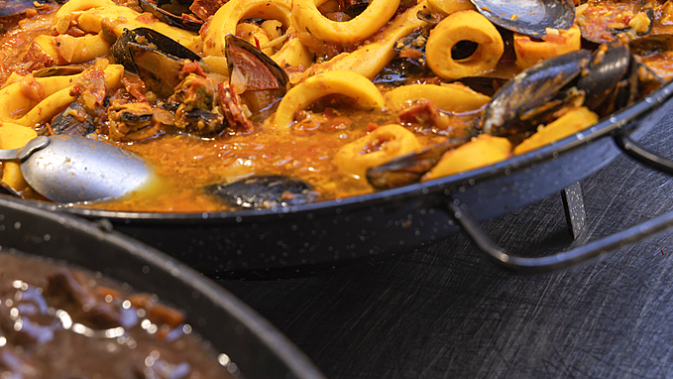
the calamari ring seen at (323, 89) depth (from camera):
65.2 centimeters
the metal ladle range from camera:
60.5 centimeters
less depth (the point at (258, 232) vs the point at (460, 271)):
the point at (258, 232)
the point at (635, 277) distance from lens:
67.2 centimeters
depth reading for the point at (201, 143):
65.4 centimeters
